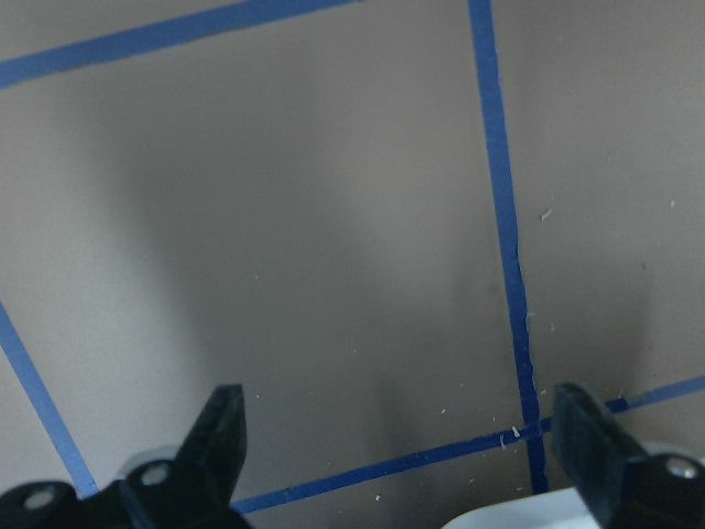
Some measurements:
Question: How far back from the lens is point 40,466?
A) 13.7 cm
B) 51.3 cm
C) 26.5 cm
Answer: C)

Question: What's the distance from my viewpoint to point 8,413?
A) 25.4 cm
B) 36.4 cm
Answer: A)

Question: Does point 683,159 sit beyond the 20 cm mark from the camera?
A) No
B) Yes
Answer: B)

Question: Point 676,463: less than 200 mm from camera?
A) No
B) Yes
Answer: B)

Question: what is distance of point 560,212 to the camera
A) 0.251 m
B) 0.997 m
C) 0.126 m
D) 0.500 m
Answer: A)

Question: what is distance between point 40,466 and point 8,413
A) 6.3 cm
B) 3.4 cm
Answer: B)

